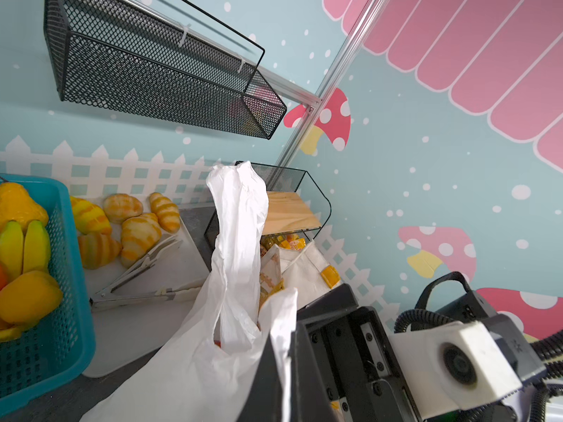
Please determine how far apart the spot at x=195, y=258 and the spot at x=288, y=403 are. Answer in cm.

Somewhere around 60.2 cm.

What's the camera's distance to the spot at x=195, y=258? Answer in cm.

62.0 cm or so.

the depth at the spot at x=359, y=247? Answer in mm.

Maybe 770 mm.

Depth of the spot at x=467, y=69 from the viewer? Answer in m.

Depth: 0.554 m.

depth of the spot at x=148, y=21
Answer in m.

Close to 0.393 m.

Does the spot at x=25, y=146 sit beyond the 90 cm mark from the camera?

no

